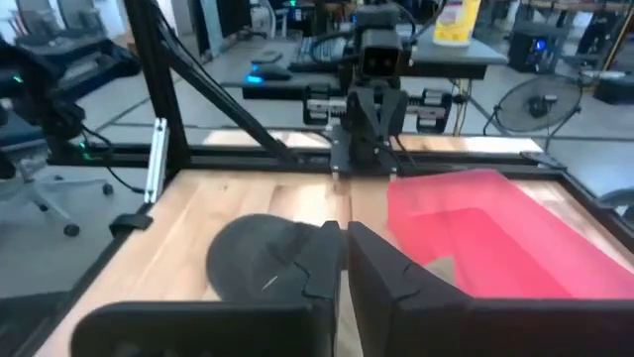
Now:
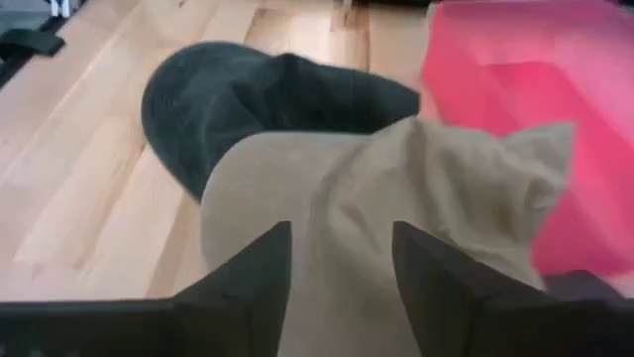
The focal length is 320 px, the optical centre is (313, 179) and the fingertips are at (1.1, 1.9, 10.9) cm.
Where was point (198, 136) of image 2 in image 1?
[246, 279]
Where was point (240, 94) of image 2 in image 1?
[272, 251]
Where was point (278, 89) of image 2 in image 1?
[294, 245]
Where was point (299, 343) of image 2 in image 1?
out of view
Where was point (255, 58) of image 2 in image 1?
[278, 225]
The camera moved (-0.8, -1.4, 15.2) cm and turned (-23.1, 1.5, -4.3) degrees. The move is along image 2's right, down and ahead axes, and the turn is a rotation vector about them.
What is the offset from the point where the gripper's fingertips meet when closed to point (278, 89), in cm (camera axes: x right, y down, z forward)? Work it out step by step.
Same point in image 1: (294, 245)
Lens distortion: small
Corrected for the turn = (294, 245) rotated by (23.1, -1.5, 4.3) degrees = (285, 112)
Disparity in y = 112 - 89 = 23 px
Pixels from centre = 112 - 179 = -67 px
Depth = (focal length * move down - pixels from centre * move ahead) / disparity = (320 * (-1.4) - (-67) * 15.2) / 23 = (-448 - (-1018.4)) / 23 = 570.4 / 23 = 24.8 cm
Right of the camera = (x - centre x) * depth / focal length = (278 - 313) * 24.8 / 320 = -2.7 cm
Down from the camera = (y - centre y) * depth / focal length = (89 - 179) * 24.8 / 320 = -7.0 cm
Offset = (right, down, depth) - fingertips = (-2.7, -7.0, 24.8) - (1.1, 1.9, 10.9) = (-3.8, -8.9, 13.9) cm
Between the fingers? no
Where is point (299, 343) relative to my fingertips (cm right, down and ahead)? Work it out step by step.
Same point in image 1: out of view, so can't triangulate
Depth by eye: about 15.0 cm
Right of the camera = (x - centre x) * depth / focal length = (299 - 313) * 15.0 / 320 = -0.7 cm
Down from the camera = (y - centre y) * depth / focal length = (343 - 179) * 15.0 / 320 = 7.7 cm
Offset = (right, down, depth) - fingertips = (-0.7, 7.7, 15.0) - (1.1, 1.9, 10.9) = (-1.8, 5.8, 4.1) cm
Between the fingers? no
